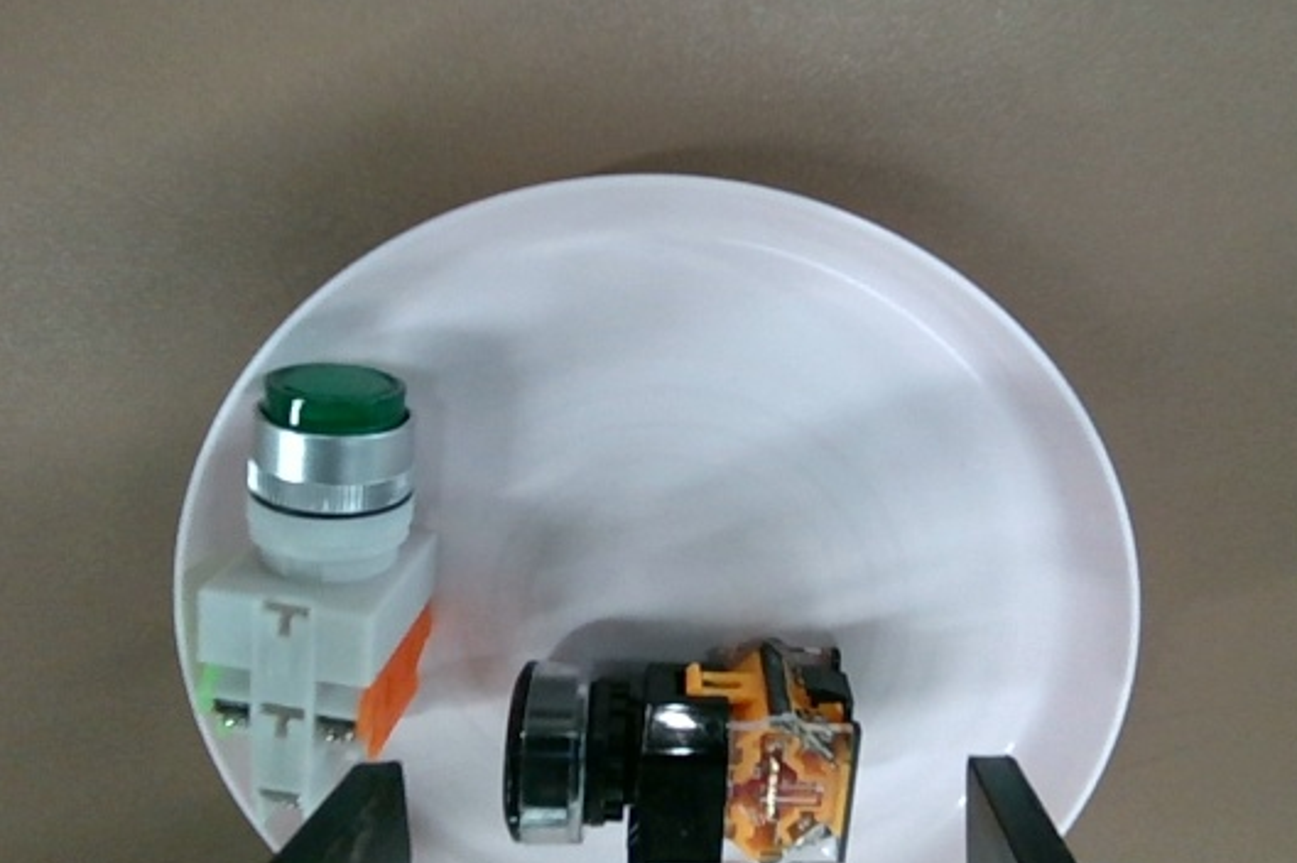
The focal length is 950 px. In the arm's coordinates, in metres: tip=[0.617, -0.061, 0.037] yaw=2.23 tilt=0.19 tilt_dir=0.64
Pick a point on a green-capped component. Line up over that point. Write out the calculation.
Green-capped component: at (315, 400)
Spot straight below the gripper: (692, 699)
Error right in the picture: about -0.060 m
Error up in the picture: about 0.064 m
Picture right, in the arm's axes = (cos(yaw), sin(yaw)) = (cos(2.23), sin(2.23)) = (-0.612, 0.790)
Picture up, in the arm's axes = (-sin(yaw), cos(yaw)) = (-0.790, -0.612)
Move = error right * picture right + error up * picture up = -0.060 * (-0.612, 0.790) + 0.064 * (-0.790, -0.612) = (-0.014, -0.087) m
New position = tip + move = (0.617, -0.061) + (-0.014, -0.087) = (0.603, -0.148) m
Distance to move = sqrt((-0.014)^2 + (-0.087)^2) = 0.088 m
Lined up before moving (within 0.02 m)? 0.088 >= 0.02, so no
